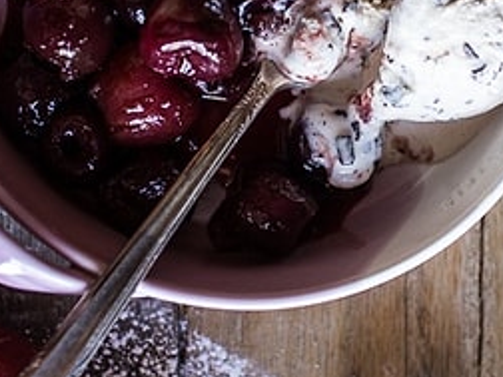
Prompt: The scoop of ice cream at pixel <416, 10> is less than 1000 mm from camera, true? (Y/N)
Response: Y

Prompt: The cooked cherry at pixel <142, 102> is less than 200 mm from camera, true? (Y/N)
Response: N

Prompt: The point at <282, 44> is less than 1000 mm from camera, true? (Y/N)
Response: Y

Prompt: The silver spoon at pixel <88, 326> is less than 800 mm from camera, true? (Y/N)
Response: Y

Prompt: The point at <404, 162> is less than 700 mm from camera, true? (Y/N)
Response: Y

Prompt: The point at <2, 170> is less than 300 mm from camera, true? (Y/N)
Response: N

